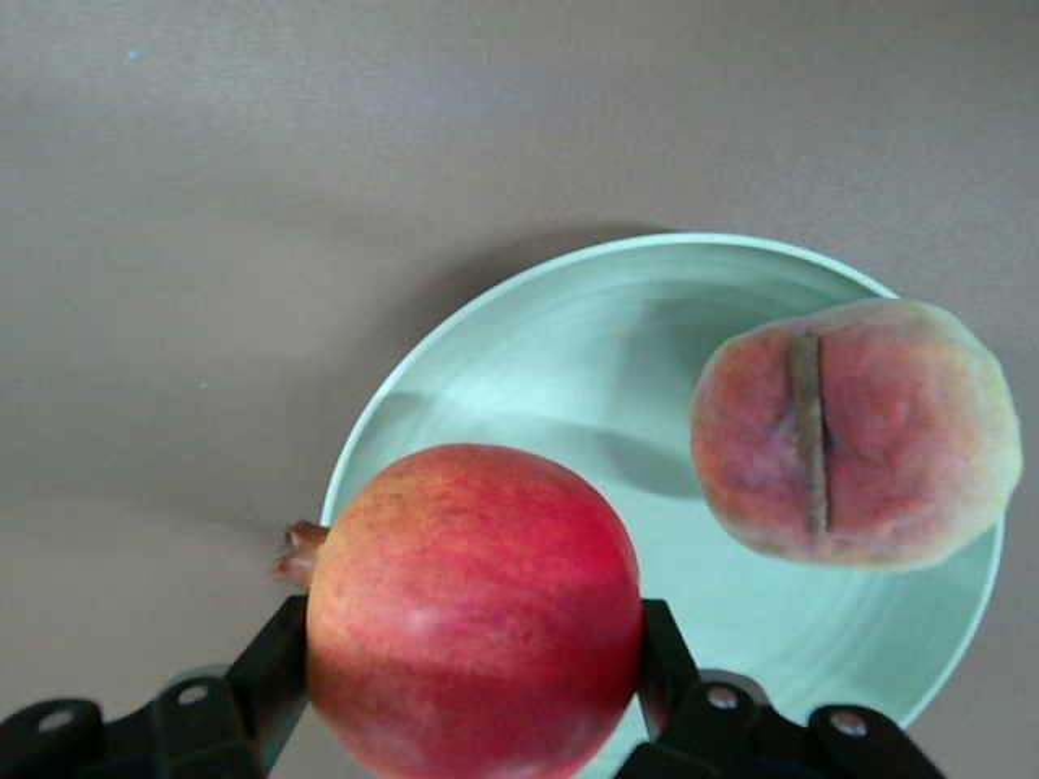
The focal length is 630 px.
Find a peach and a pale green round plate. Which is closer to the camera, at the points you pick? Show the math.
Peach: pixel (856, 429), depth ≈ 14.7 cm
Pale green round plate: pixel (572, 364), depth ≈ 20.6 cm
Comparison: 14.7 < 20.6
Answer: peach
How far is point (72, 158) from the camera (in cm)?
18.6
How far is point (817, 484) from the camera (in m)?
0.153
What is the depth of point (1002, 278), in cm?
21.1
